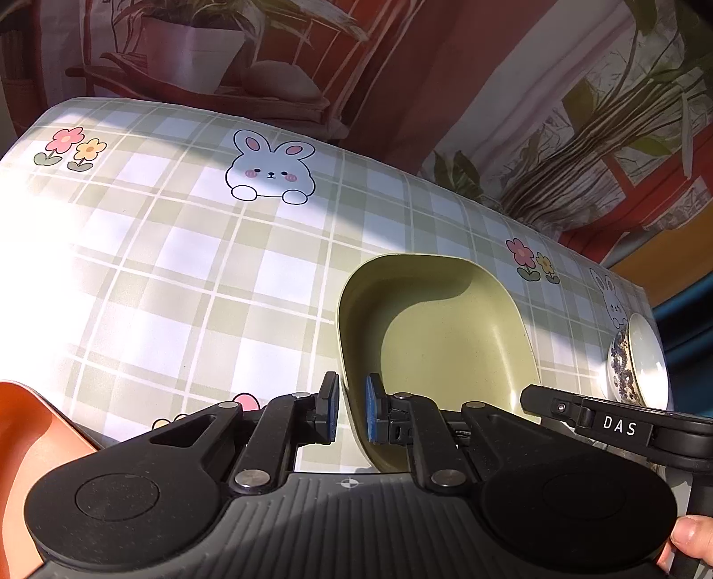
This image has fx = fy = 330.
Pixel x=612, y=243 vs pixel x=292, y=250: is the first one nearer the camera?
No.
Please determine whether pixel x=77, y=180 is closer to the camera than pixel x=602, y=367.
Yes.
Distance from pixel x=77, y=180 to pixel x=612, y=243 (centimeters)? Number only.
66.2
When you look at this photo, can you tell me which of the two, pixel x=455, y=533 or pixel x=484, y=233, is positioned farther away from the camera that took it?
pixel x=484, y=233
how far away is pixel x=111, y=434 from the camera in this shot
Measure in centimeters. Number only.
12.2
Checking: how far is pixel x=455, y=533 from pixel x=602, y=367 (centimeters)? Number only.
33.9
From pixel x=111, y=434, how far is pixel x=292, y=250 (centimeters)? Number only.
15.2
